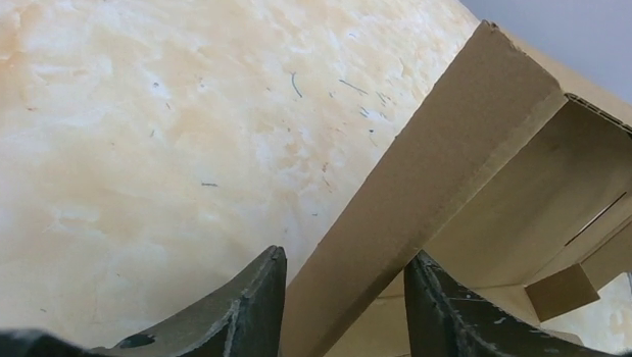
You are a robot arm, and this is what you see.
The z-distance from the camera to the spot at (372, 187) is five inches.
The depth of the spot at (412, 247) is five inches.
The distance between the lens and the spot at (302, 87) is eleven inches.
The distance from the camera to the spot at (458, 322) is three inches.
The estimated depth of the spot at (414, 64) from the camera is fifteen inches.
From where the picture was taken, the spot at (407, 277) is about five inches away.
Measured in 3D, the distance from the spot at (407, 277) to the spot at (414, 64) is twelve inches.
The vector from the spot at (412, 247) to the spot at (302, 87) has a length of seven inches.
